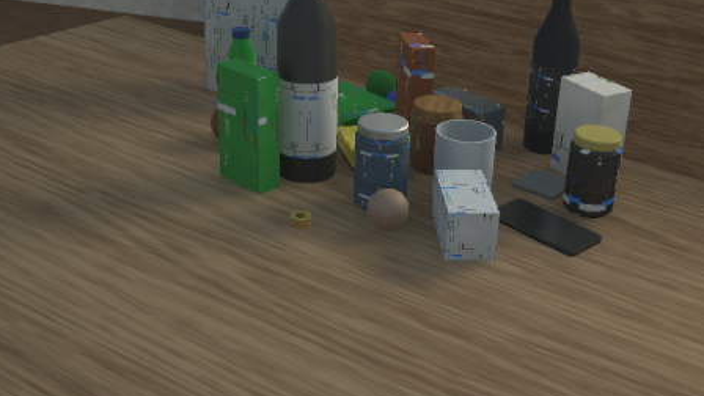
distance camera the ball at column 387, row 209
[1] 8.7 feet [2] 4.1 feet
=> 2
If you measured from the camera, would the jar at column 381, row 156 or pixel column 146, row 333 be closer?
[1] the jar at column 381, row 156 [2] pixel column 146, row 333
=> 2
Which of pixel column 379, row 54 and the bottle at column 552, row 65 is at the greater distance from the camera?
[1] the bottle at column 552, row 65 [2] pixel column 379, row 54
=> 2
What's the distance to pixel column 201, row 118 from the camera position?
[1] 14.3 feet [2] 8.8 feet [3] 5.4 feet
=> 3
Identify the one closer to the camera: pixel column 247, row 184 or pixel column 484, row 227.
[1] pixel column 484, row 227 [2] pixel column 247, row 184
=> 1
